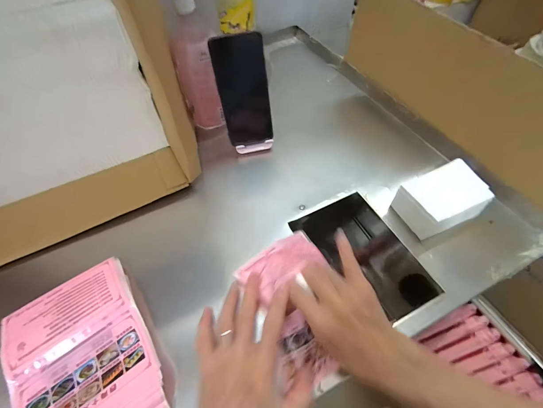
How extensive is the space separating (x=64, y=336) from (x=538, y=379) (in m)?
0.52

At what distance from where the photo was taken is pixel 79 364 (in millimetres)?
259

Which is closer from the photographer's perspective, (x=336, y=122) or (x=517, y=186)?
(x=517, y=186)

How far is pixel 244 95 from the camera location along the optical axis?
399 millimetres

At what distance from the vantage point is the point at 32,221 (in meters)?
0.42

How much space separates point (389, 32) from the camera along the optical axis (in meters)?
0.47

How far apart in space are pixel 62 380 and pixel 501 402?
1.285 ft

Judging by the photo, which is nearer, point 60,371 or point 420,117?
point 60,371

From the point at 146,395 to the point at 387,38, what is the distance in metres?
0.63

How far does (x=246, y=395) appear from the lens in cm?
22.0

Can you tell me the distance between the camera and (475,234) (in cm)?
35.7

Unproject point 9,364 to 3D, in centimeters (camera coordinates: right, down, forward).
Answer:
(-26.0, 15.9, 25.3)

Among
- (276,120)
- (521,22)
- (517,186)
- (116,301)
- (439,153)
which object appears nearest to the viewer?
(116,301)

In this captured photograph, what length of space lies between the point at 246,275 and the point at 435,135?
396 millimetres

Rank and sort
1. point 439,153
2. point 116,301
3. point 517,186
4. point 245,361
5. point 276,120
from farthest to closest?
point 276,120 > point 439,153 > point 517,186 > point 116,301 > point 245,361

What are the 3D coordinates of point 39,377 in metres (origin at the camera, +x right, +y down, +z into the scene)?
(-0.230, 0.172, 0.253)

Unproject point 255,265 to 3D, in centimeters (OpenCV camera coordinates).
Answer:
(-2.0, 7.8, 32.3)

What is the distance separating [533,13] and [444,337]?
3.396 ft

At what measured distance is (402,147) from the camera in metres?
0.47

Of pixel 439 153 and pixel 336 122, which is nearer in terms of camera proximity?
pixel 439 153

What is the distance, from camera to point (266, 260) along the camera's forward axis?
1.068 feet

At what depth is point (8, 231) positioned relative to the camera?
0.39m

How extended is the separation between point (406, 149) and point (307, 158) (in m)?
0.18
